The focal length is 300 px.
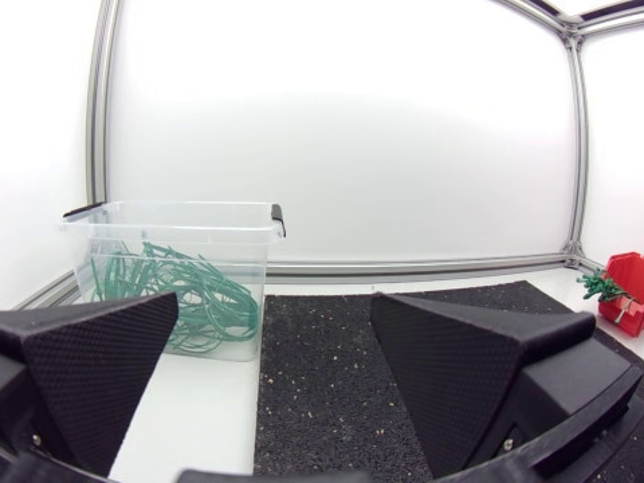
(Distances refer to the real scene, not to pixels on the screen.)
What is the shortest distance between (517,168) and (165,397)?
34.89 inches

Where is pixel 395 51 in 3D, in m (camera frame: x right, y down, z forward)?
(0.177, -0.408, 0.564)

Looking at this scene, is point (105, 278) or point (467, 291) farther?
point (467, 291)

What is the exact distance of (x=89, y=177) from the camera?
484 mm

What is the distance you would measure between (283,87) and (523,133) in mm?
648

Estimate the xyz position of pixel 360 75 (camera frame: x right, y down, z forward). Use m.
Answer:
(0.091, -0.343, 0.569)

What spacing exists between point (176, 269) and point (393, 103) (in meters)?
0.541

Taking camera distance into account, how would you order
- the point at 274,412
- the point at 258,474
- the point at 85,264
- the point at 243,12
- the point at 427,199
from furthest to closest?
the point at 427,199
the point at 243,12
the point at 85,264
the point at 274,412
the point at 258,474

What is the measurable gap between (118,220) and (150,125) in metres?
0.242

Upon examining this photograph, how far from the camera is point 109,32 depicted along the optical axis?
1.370 ft

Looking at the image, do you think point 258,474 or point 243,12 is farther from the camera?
point 243,12

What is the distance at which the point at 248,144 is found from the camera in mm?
575

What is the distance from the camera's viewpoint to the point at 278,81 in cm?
54.8

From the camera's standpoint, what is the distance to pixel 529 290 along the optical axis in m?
0.564

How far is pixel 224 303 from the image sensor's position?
0.320m

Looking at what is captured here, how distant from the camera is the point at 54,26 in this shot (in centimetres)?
26.7

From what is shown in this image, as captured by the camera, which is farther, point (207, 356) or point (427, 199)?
point (427, 199)

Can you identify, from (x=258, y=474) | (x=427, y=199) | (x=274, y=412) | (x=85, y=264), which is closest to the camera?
(x=258, y=474)

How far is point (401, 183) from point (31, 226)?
72.4 centimetres

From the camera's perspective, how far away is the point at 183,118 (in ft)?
1.765

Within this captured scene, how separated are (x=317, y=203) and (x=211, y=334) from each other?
372 millimetres

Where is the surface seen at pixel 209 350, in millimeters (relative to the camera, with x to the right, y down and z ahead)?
(-133, 138, 341)

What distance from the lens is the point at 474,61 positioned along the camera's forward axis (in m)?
0.592
